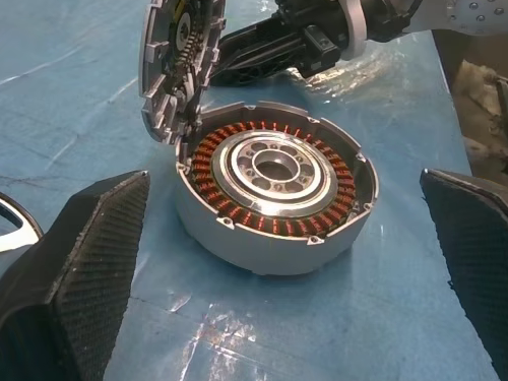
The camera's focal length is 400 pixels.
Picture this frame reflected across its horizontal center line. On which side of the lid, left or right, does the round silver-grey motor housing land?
Right
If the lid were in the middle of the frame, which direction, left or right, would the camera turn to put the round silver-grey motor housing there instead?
Right
